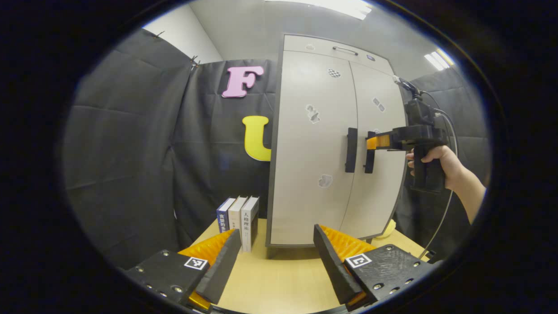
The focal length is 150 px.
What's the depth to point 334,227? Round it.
I'd estimate 45 centimeters.
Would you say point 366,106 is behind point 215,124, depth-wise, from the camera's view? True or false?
False
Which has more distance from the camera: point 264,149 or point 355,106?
Point 264,149, I'd say.
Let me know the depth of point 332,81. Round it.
Point 332,81 sits about 40 centimeters away.
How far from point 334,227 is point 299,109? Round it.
Looks like 48 centimeters.
